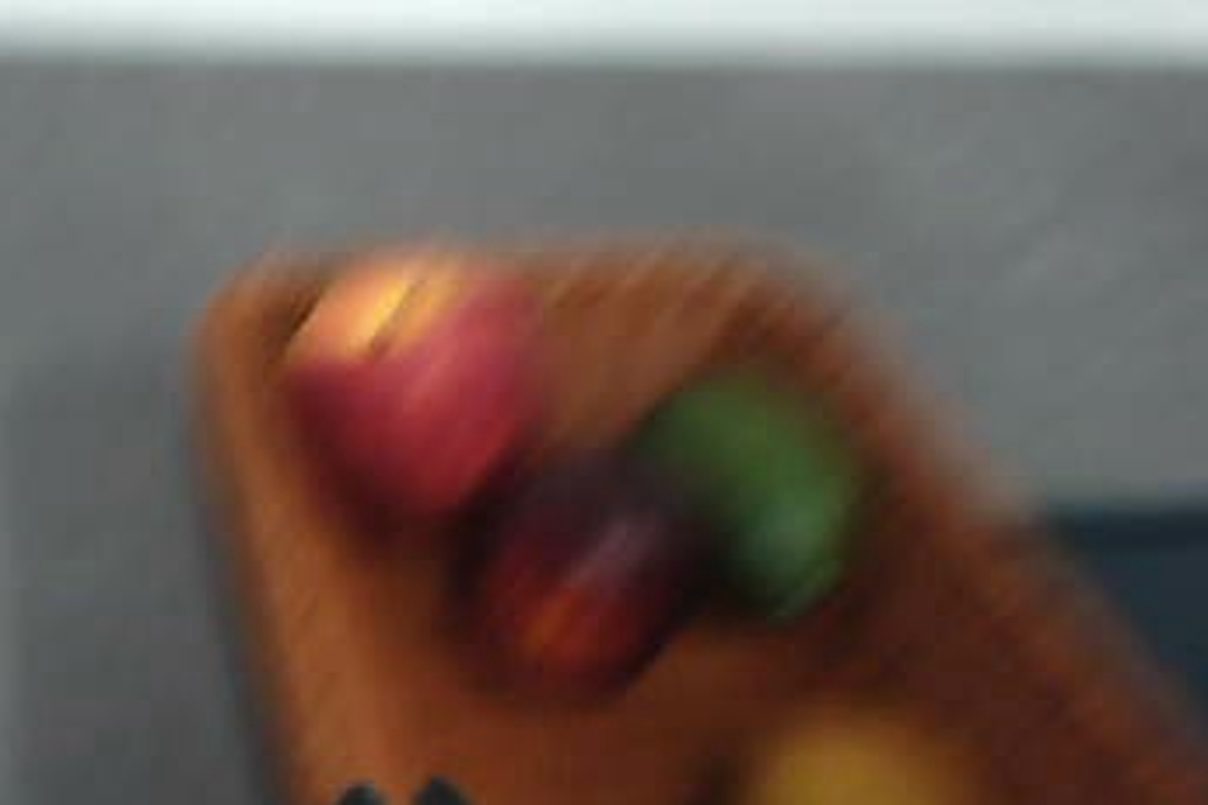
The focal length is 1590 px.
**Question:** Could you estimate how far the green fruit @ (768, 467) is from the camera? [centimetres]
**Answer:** Roughly 42 centimetres from the viewpoint.

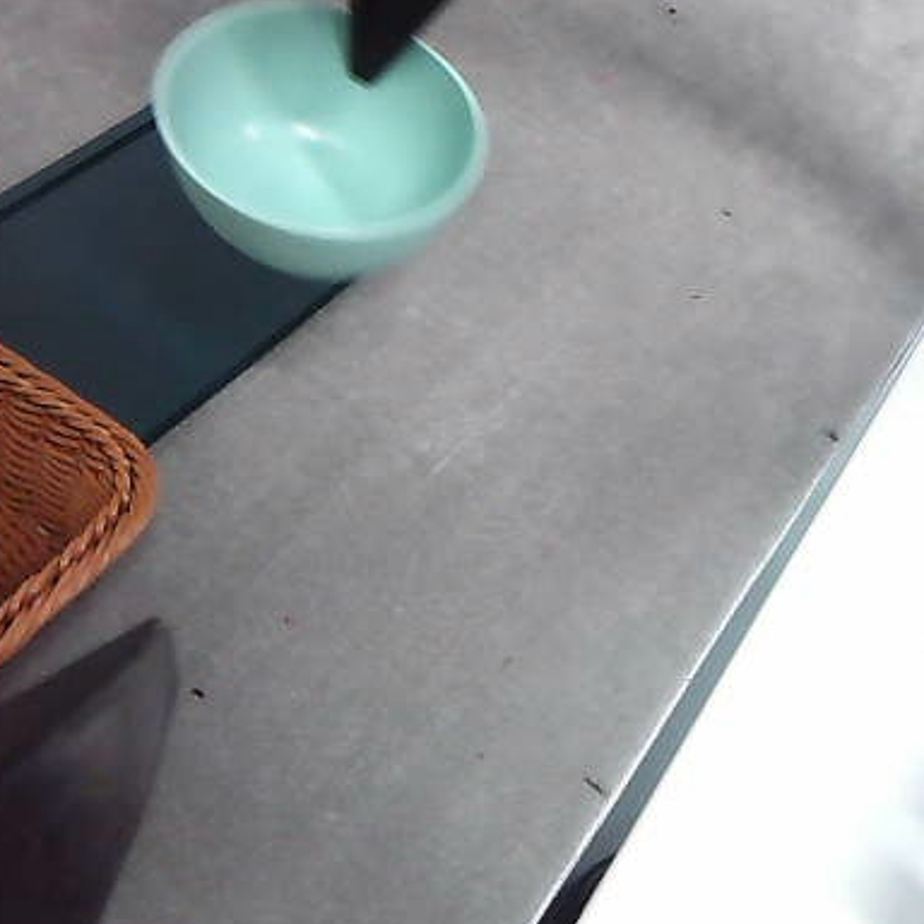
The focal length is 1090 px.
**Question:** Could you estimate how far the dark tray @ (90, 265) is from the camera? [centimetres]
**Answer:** Roughly 54 centimetres from the viewpoint.

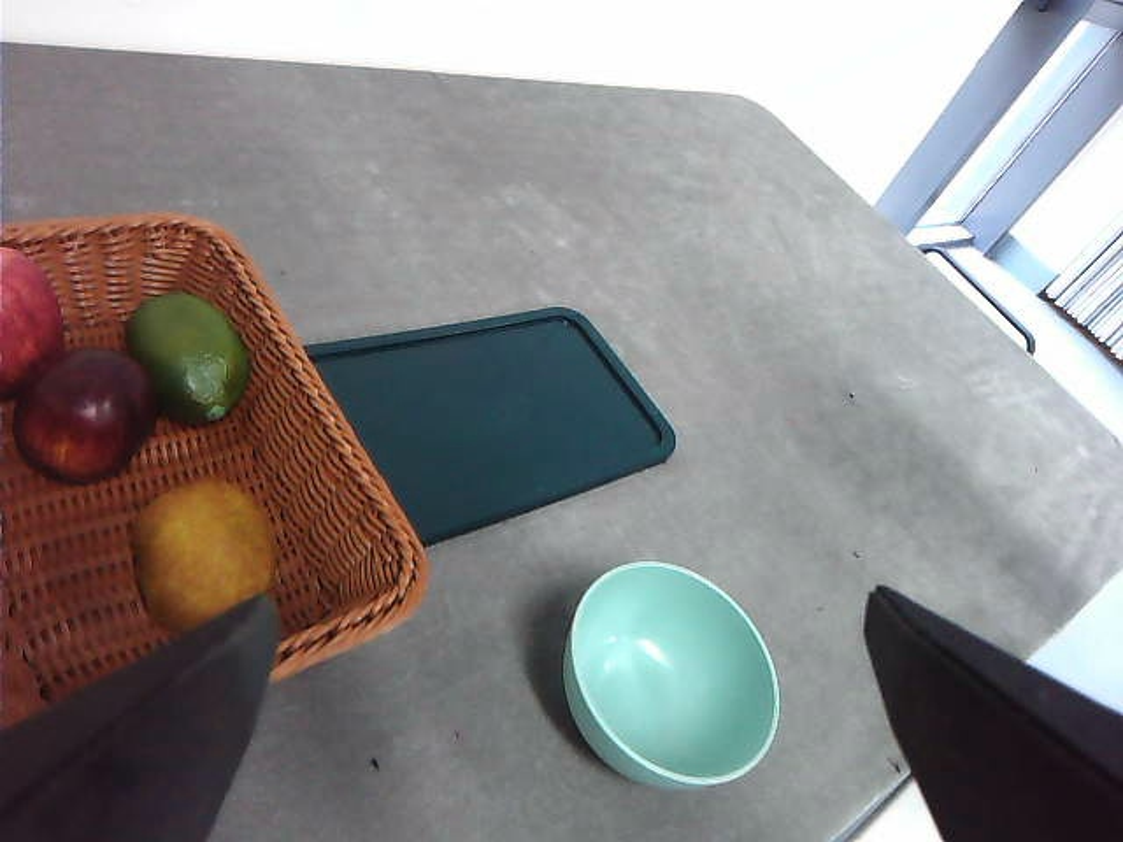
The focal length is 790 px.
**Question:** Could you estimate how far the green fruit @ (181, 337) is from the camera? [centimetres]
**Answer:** Roughly 43 centimetres from the viewpoint.

